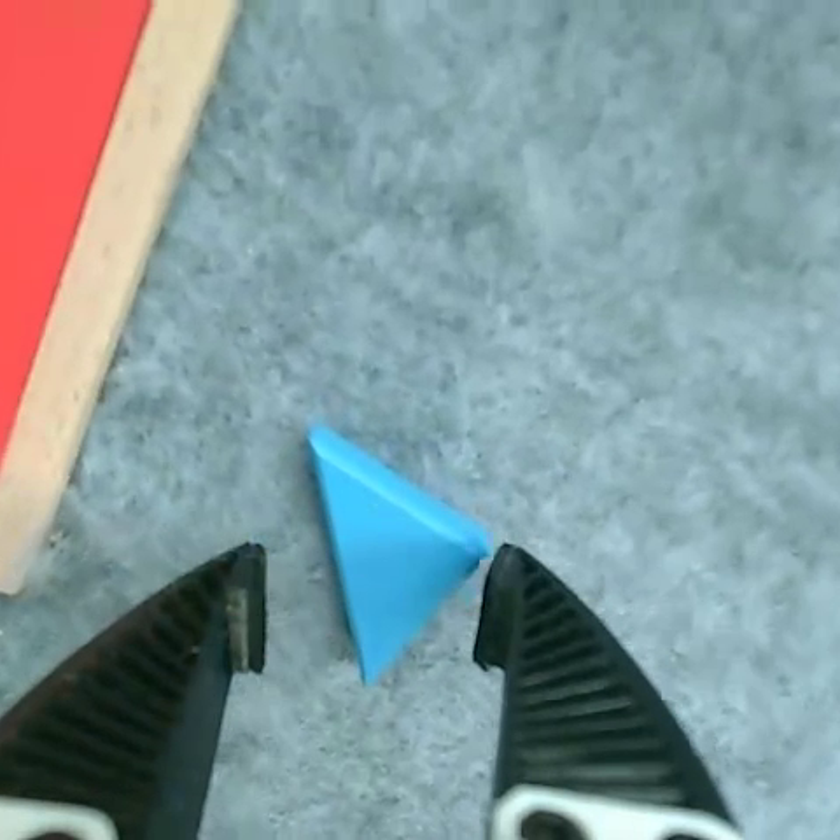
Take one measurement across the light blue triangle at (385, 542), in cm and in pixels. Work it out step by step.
Real size ≈ 2.6 cm
Opposite edges: (330, 557), (476, 520)
Apparent size = √((476 − 330)² + (557 − 520)²) = 151 px
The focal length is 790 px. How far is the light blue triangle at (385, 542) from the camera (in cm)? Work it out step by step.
Distance from the camera = focal length × real size / apparent size = 790 × 2.6 / 151 = 13.6 cm
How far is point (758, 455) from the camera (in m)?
0.131
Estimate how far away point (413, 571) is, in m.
0.128
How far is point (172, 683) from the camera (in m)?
0.093
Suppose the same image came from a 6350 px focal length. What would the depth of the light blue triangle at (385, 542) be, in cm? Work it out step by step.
Distance from the camera = focal length × real size / apparent size = 6350 × 2.6 / 151 = 109.3 cm
